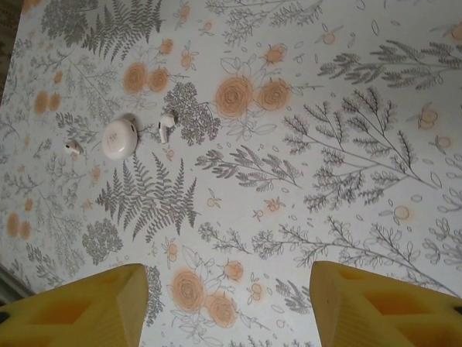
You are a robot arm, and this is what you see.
- Which vertical edge of the picture, left or right, is furthest from the charging case seen at (120, 133)?
- right
- Which half of the photo, left or right, would you crop off to keep the charging case seen at (120, 133)?
- right
